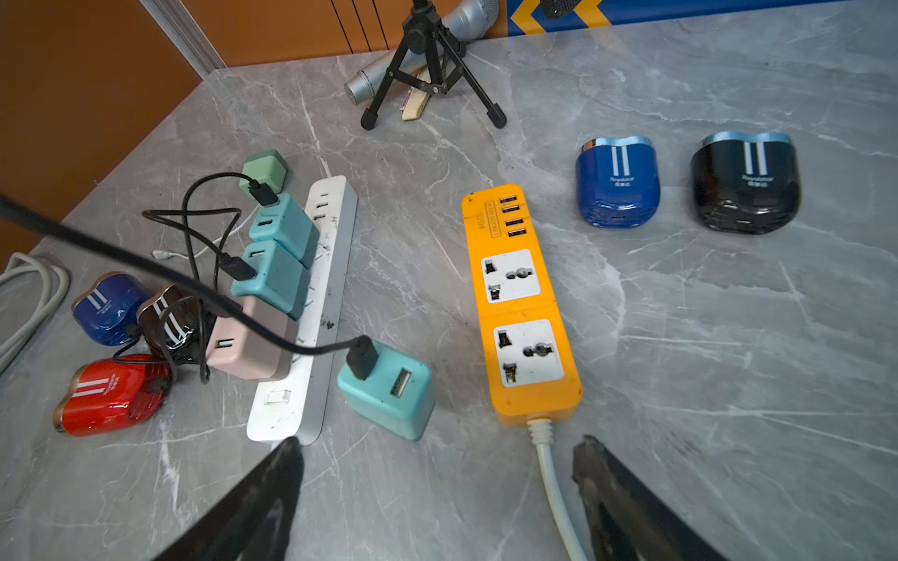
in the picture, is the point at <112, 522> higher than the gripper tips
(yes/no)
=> No.
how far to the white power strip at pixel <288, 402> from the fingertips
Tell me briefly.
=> Something like 15.3 cm.
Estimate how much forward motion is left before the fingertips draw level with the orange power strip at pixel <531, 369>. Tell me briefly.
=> 7.4 cm more.
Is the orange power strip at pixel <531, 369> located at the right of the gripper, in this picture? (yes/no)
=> yes
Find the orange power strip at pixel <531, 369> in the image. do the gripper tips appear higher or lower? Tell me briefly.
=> In the image, the gripper tips appear lower than the orange power strip at pixel <531, 369>.
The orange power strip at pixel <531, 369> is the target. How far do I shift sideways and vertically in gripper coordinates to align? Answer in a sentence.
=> You'd move 5.1 cm right and 3.6 cm down.
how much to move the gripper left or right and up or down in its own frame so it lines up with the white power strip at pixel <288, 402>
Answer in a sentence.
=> The gripper should go 10.1 cm left and 7.5 cm down.
